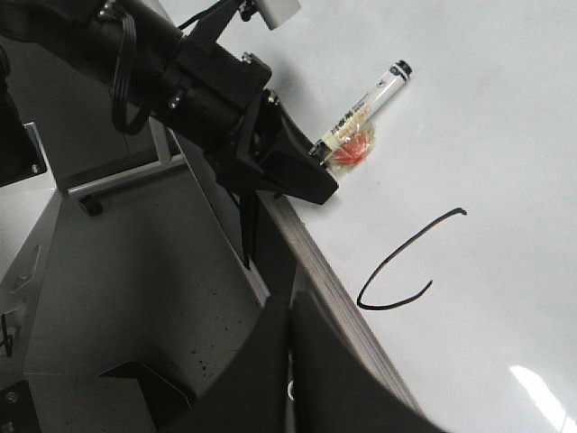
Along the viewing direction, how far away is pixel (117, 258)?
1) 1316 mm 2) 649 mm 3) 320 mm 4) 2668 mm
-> 1)
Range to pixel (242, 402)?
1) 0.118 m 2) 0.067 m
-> 2)
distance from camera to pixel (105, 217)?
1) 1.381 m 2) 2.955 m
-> 1)
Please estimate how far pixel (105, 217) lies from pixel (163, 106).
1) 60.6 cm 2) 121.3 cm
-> 2)
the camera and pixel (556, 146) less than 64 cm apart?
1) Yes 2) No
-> 1)
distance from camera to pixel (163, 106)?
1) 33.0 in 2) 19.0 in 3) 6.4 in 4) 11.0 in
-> 4)
